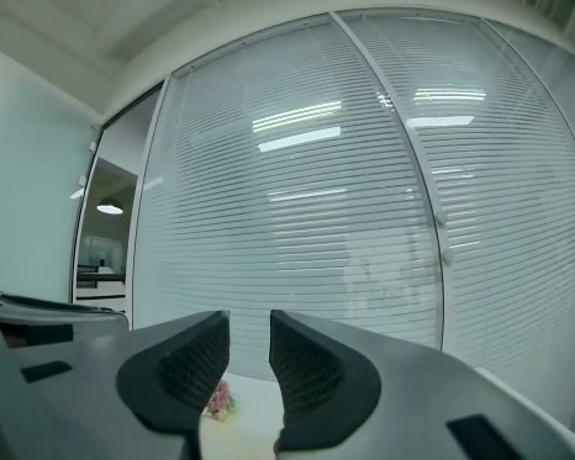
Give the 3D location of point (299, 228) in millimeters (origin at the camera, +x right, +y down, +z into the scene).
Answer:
(34, -3, 535)

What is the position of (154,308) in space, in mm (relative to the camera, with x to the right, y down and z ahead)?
(-498, 319, 577)

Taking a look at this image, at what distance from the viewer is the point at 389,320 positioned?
0.444 m

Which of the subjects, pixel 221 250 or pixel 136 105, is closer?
pixel 221 250

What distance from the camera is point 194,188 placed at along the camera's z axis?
64.2cm

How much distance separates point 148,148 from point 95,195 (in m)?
1.276

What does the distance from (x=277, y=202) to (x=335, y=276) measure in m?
0.269

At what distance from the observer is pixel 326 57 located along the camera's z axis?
630 millimetres

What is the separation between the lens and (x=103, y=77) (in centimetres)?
107.1

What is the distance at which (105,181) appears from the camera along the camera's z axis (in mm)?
1322

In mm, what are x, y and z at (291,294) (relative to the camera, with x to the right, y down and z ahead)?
(15, 176, 505)

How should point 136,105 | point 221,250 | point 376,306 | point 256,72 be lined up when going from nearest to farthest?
point 376,306 → point 221,250 → point 256,72 → point 136,105

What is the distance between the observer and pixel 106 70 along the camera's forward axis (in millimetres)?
1088

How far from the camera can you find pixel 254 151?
0.615 meters

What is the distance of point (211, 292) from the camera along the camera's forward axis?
548mm

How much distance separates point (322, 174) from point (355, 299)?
1.174 ft

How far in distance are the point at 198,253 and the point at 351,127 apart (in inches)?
26.00

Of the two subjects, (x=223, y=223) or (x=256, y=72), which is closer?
(x=223, y=223)

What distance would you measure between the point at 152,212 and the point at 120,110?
128.4 cm

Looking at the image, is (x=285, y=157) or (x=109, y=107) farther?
(x=109, y=107)

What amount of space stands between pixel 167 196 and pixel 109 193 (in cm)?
156.0

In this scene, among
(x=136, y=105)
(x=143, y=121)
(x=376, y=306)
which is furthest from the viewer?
(x=143, y=121)

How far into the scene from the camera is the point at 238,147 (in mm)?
633
